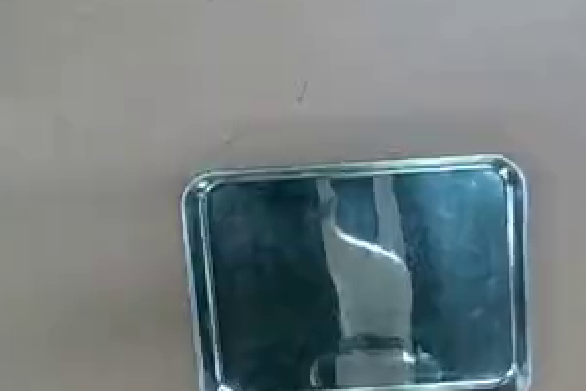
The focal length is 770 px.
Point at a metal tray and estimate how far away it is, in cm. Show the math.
Location: (362, 285)
Opposite edges: (192, 296), (525, 279)
Apparent span = √((525 - 192)² + (296 - 279)²) = 333 px
True span ≈ 26.6 cm
Distance = focal length × true span / apparent span = 770 × 26.6 / 333 = 61.5 cm
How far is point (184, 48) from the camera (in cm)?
58.5
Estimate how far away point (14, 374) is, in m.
0.629
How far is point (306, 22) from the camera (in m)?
0.581
